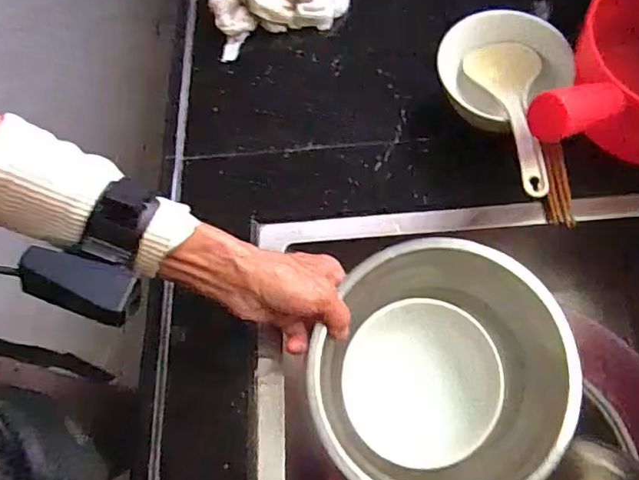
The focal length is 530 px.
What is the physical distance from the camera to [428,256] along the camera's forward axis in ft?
1.466

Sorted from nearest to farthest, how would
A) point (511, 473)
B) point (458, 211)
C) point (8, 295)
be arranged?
1. point (511, 473)
2. point (458, 211)
3. point (8, 295)

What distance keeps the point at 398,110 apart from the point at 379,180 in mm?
87

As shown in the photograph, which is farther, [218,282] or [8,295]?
[8,295]

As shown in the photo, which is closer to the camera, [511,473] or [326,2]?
[511,473]

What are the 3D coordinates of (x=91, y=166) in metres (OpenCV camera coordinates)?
(-0.151, -0.049, 0.383)

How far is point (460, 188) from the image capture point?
506 mm

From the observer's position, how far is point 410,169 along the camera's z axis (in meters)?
0.521

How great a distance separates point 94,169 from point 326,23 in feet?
1.078

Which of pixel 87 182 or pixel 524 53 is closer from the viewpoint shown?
pixel 87 182

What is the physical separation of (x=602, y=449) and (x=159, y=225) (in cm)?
42.6

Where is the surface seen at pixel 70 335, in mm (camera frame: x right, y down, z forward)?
(-313, 121, 733)

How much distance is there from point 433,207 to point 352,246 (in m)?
0.088

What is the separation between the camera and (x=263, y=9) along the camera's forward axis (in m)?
0.590

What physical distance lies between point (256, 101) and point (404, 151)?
17.1 centimetres

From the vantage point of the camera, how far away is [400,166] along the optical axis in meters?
0.522

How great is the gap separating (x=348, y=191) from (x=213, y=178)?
5.24 inches

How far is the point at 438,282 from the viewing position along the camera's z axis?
17.94 inches

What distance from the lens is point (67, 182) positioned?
36.8 cm

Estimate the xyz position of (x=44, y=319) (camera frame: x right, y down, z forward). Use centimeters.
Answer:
(-34.1, 10.0, 72.9)

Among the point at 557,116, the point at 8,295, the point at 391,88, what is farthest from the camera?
the point at 8,295

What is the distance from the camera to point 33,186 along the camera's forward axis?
36.4cm

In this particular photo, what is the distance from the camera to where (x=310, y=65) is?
0.586 m
